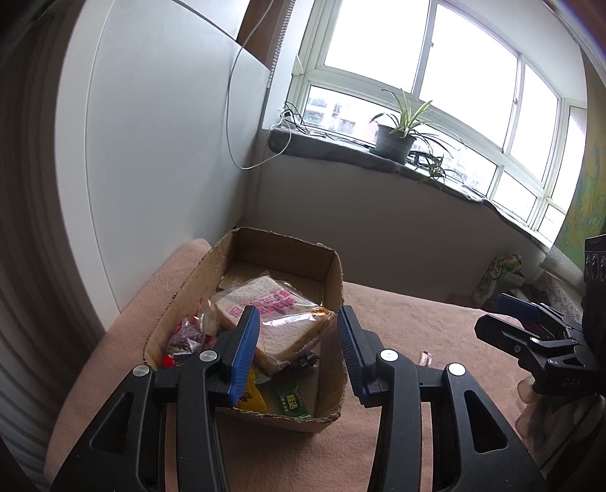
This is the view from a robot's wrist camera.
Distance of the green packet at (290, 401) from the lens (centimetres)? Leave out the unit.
19.4

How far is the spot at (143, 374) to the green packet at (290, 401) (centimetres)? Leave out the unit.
17.4

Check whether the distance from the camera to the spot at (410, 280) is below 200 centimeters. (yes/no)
Yes

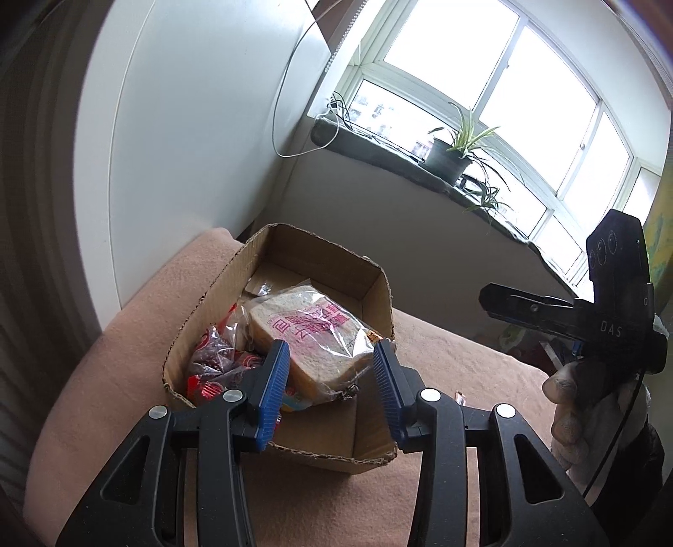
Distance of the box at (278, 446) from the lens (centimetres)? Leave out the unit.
12.6

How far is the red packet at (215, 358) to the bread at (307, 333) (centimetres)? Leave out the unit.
7.9

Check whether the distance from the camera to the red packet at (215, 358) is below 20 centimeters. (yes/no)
Yes

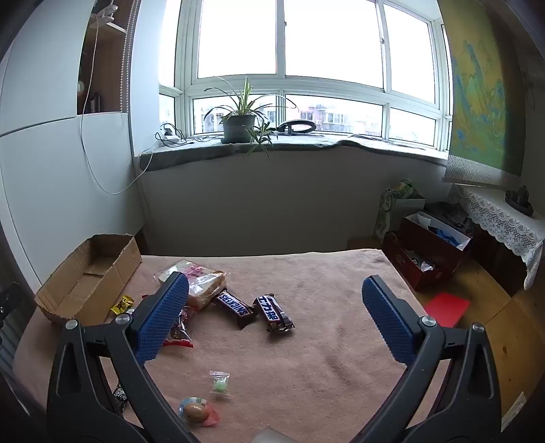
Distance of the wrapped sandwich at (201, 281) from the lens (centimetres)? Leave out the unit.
31.8

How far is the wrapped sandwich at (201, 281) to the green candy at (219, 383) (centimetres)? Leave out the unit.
17.0

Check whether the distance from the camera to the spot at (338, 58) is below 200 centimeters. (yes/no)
Yes

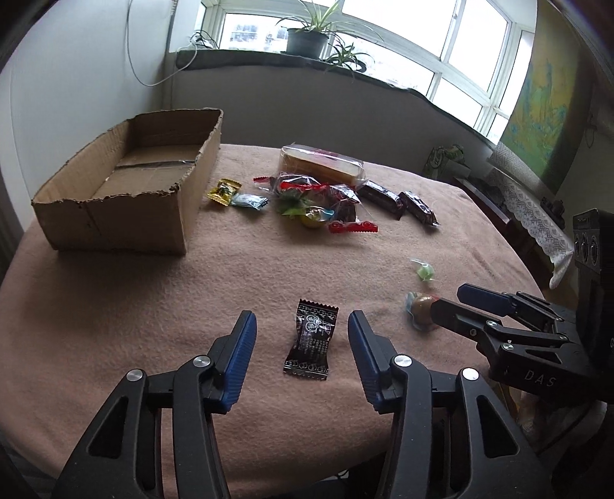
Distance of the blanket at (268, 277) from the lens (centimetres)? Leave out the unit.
18.4

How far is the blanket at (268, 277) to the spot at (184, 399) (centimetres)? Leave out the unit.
13.2

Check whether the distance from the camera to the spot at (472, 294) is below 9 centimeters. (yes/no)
No

